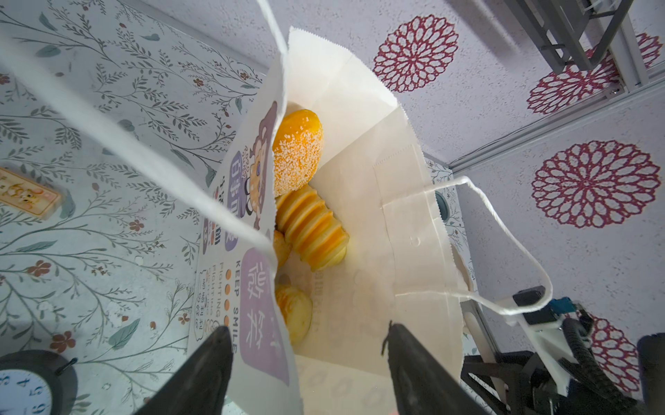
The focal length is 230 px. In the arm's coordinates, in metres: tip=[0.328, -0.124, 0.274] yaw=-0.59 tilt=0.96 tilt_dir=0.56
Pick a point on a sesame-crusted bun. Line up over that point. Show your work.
Sesame-crusted bun: at (299, 139)
Where the gripper would land: (256, 327)
Gap right in the image ≈ 0.022 m
Gap up in the image ≈ 0.135 m
Image right, in the arm's axes = (cos(yaw), sin(yaw)) = (cos(-0.59), sin(-0.59)) = (0.831, -0.556)
Image up, in the arm's axes = (-sin(yaw), cos(yaw)) = (0.556, 0.831)
Move = gap right × image right + gap up × image up = 0.022 × (0.831, -0.556) + 0.135 × (0.556, 0.831) = (0.093, 0.100) m
Goal = tip + move = (0.328, -0.124) + (0.093, 0.100) = (0.421, -0.024) m
Distance to move = √(0.093² + 0.100²) = 0.137 m
Lined up before moving (within 0.02 m)? 0.137 ≥ 0.02, so no
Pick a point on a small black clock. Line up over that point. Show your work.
Small black clock: at (38, 375)
Where the gripper would land: (256, 327)
Gap right in the image ≈ -0.137 m
Gap up in the image ≈ -0.041 m
Image right, in the arm's axes = (cos(yaw), sin(yaw)) = (cos(-0.59), sin(-0.59)) = (0.831, -0.556)
Image up, in the arm's axes = (-sin(yaw), cos(yaw)) = (0.556, 0.831)
Move = gap right × image right + gap up × image up = -0.137 × (0.831, -0.556) + (-0.041) × (0.556, 0.831) = (-0.137, 0.042) m
Goal = tip + move = (0.328, -0.124) + (-0.137, 0.042) = (0.191, -0.082) m
Distance to move = √((-0.137)² + 0.042²) = 0.143 m
Lined up before moving (within 0.02 m)? 0.143 ≥ 0.02, so no
